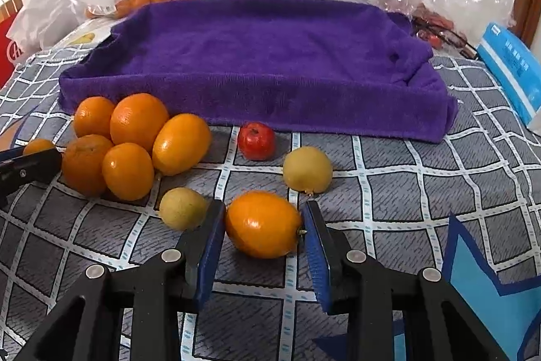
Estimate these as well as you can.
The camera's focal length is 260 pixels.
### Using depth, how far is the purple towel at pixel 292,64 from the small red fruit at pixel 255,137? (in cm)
10.9 cm

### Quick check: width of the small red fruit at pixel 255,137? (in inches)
Maybe 0.9 in.

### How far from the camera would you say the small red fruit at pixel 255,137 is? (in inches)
It's 6.1 in away.

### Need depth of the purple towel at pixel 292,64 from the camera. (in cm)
The purple towel at pixel 292,64 sits about 23.2 cm away.

